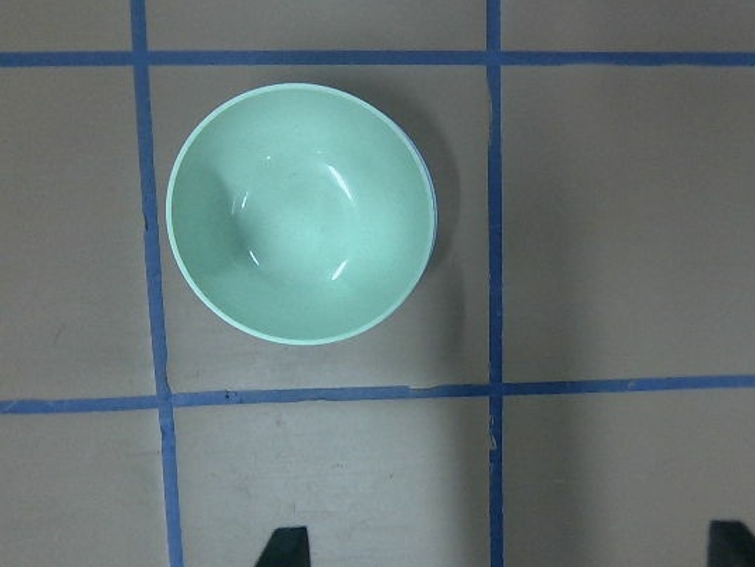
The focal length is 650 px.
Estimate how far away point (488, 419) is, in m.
0.489
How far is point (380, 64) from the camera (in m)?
0.453
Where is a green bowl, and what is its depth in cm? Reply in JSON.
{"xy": [301, 210], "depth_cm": 44.9}
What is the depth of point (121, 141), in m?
0.450
